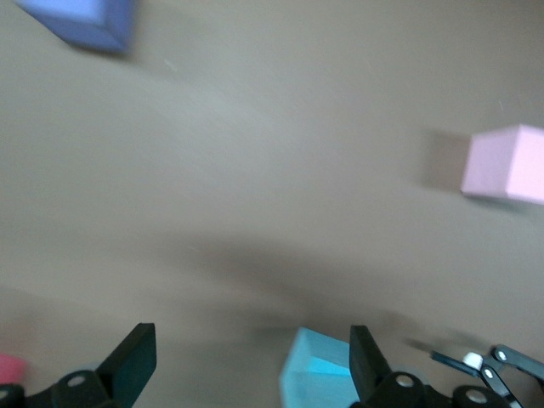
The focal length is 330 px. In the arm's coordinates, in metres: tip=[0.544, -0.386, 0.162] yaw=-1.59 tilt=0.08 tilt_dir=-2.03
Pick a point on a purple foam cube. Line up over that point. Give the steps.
Purple foam cube: pixel (505, 163)
Where the gripper would land: (253, 248)
Offset right in the image: about 0.222 m
Offset up in the image: about 0.081 m
Image right, in the arm's axes = (cos(yaw), sin(yaw)) = (cos(-1.59), sin(-1.59)) = (-0.019, -1.000)
Image up, in the arm's axes = (-sin(yaw), cos(yaw)) = (1.000, -0.019)
Move = offset right * image right + offset up * image up = 0.222 * (-0.019, -1.000) + 0.081 * (1.000, -0.019) = (0.077, -0.224) m
Target = tip + move = (0.544, -0.386) + (0.077, -0.224) = (0.621, -0.610) m
Length of the move = sqrt(0.077^2 + (-0.224)^2) = 0.237 m
Lined up already (within 0.02 m)? 0.237 >= 0.02, so no
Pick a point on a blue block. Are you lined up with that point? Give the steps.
Blue block: pixel (95, 25)
Where the gripper would land: (253, 248)
Offset right in the image: about -0.118 m
Offset up in the image: about 0.196 m
Image right, in the arm's axes = (cos(yaw), sin(yaw)) = (cos(-1.59), sin(-1.59)) = (-0.019, -1.000)
Image up, in the arm's axes = (-sin(yaw), cos(yaw)) = (1.000, -0.019)
Move = offset right * image right + offset up * image up = -0.118 * (-0.019, -1.000) + 0.196 * (1.000, -0.019) = (0.198, 0.114) m
Target = tip + move = (0.544, -0.386) + (0.198, 0.114) = (0.742, -0.272) m
Length of the move = sqrt(0.198^2 + 0.114^2) = 0.228 m
Lined up (within 0.02 m)? 0.228 >= 0.02, so no
